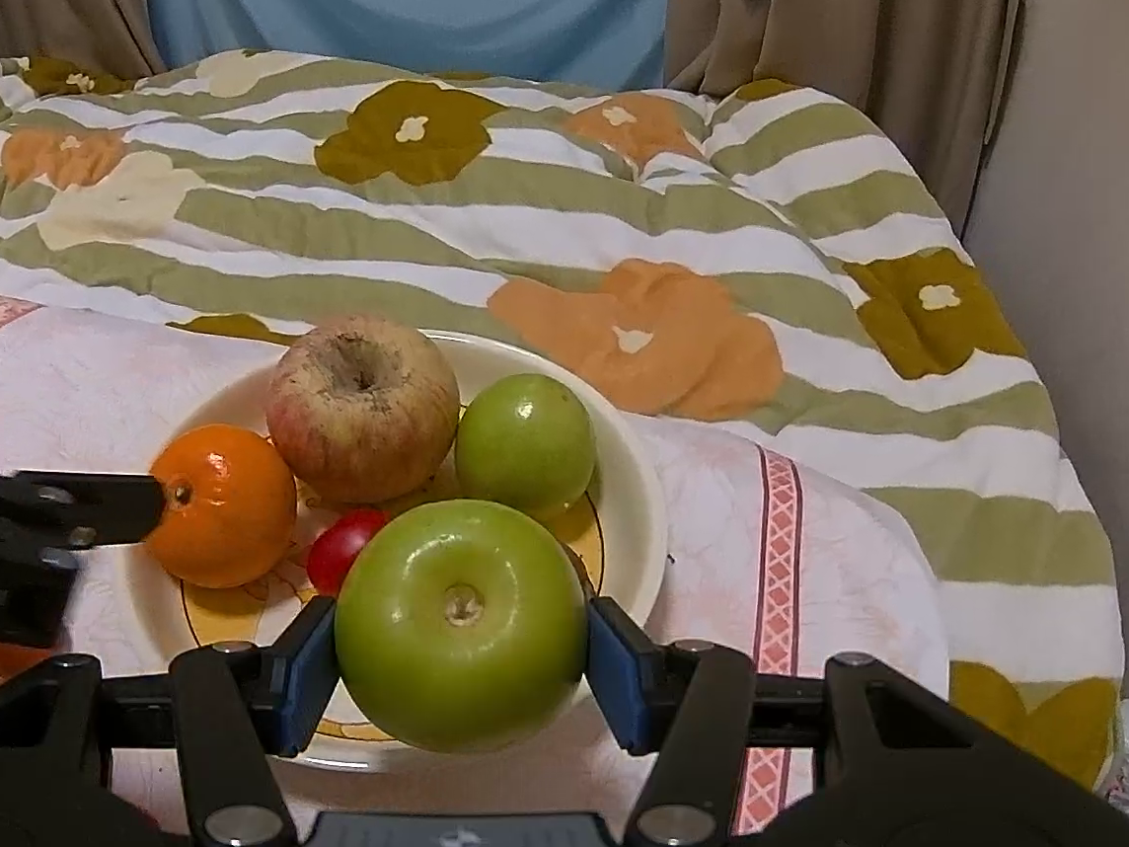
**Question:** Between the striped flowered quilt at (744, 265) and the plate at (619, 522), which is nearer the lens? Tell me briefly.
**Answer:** The plate is the nearer one.

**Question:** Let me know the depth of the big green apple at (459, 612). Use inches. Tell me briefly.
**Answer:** The depth is 4.8 inches.

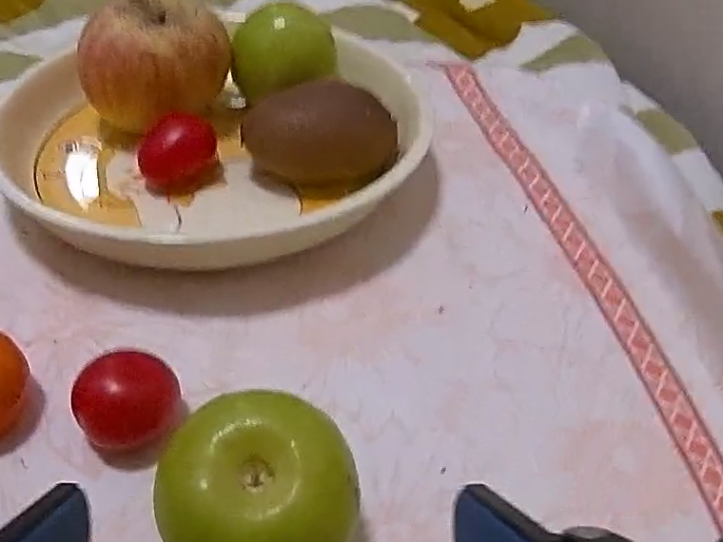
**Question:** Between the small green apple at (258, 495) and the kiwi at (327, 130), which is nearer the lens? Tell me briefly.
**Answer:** The small green apple is the nearer one.

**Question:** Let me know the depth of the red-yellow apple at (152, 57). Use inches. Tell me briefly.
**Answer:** The depth is 11.2 inches.

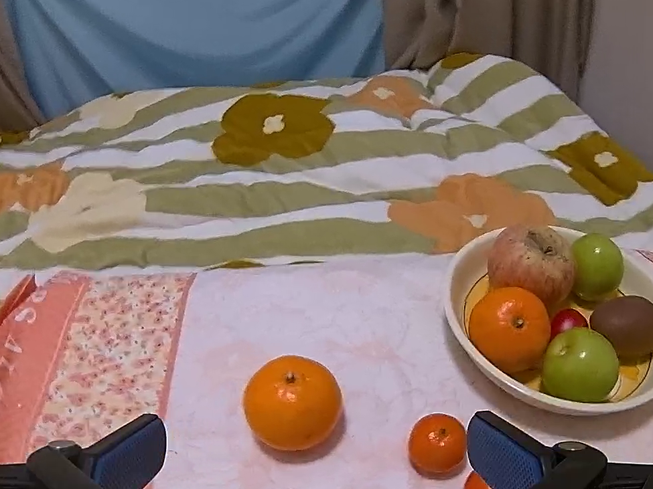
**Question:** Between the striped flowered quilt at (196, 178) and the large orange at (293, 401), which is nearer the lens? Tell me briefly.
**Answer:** The large orange is the nearer one.

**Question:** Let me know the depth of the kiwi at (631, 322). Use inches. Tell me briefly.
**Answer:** The depth is 12.5 inches.

